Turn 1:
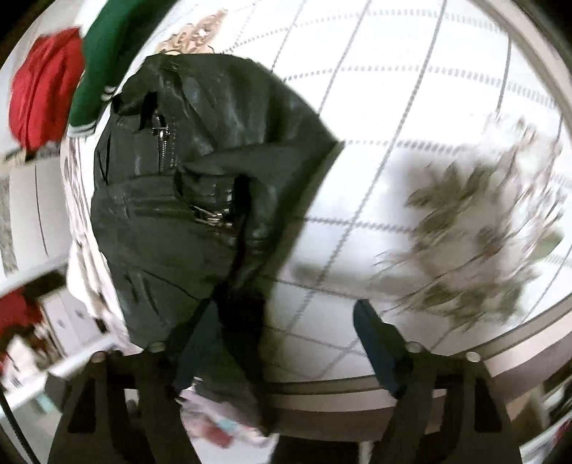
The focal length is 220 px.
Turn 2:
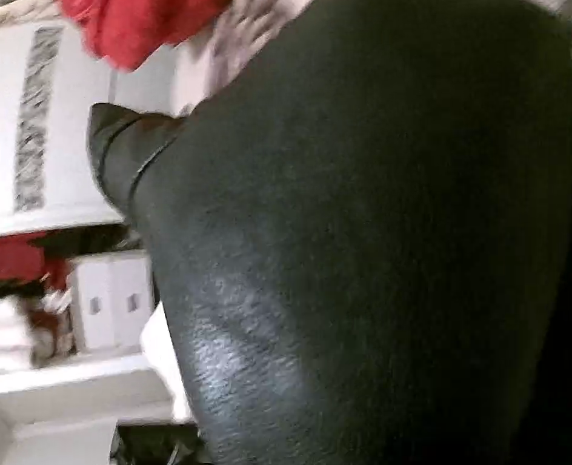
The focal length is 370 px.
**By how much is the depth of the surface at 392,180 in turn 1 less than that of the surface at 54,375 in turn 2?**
65.3 in

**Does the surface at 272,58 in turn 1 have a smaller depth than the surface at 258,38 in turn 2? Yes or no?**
Yes

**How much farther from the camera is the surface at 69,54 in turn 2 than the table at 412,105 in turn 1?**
53.0 in

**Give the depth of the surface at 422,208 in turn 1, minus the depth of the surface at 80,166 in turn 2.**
-55.3 in

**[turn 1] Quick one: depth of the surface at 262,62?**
7.8 in

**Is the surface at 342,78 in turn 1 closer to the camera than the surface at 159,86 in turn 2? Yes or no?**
Yes

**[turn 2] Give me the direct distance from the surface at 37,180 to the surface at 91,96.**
18.4 in

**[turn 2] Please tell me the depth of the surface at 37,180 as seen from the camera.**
58.0 in

